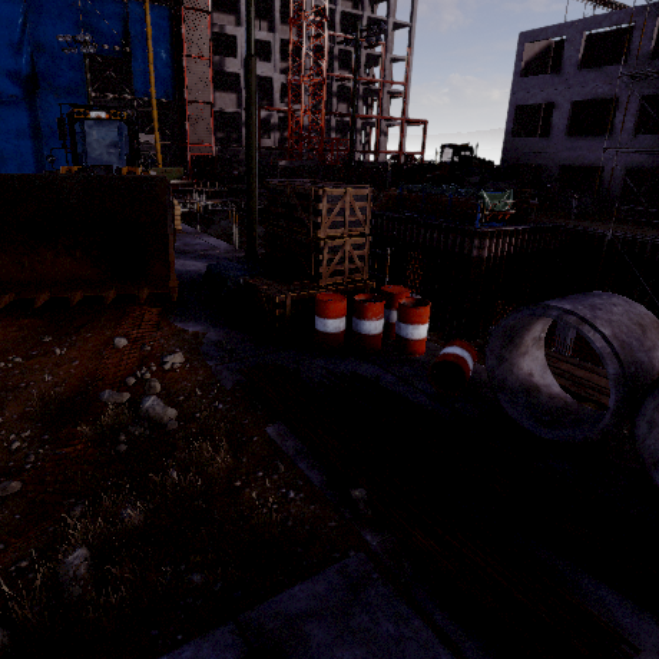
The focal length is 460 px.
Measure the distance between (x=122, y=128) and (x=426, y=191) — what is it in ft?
54.7

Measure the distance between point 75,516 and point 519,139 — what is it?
1432 inches

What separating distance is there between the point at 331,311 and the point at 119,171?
25.0 ft

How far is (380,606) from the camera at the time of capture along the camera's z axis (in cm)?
371

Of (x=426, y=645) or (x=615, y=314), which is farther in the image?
(x=615, y=314)

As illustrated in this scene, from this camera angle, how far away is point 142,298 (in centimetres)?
836

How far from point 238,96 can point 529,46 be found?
3228 centimetres

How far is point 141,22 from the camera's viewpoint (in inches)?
1517

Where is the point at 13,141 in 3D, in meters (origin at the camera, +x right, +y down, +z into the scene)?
(-26.96, -16.12, 36.25)

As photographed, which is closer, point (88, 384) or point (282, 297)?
point (88, 384)

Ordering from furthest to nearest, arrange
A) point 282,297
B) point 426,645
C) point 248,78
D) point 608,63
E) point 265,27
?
point 265,27, point 608,63, point 248,78, point 282,297, point 426,645

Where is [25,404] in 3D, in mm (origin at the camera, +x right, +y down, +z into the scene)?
(-4075, 984, 5960)

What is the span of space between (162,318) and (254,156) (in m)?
5.99

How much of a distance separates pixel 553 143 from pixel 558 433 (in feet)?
103

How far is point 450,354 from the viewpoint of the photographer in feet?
22.6

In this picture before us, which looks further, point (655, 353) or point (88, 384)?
point (88, 384)

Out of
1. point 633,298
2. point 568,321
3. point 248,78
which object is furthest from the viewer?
point 633,298

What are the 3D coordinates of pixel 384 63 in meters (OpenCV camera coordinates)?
(6.93, -34.10, 56.59)

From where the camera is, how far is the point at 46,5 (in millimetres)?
34353

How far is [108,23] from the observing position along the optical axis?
3719cm

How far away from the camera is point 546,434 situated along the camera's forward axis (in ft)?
19.1

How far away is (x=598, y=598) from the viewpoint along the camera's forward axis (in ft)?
12.9

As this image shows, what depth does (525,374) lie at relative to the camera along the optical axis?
21.7 ft
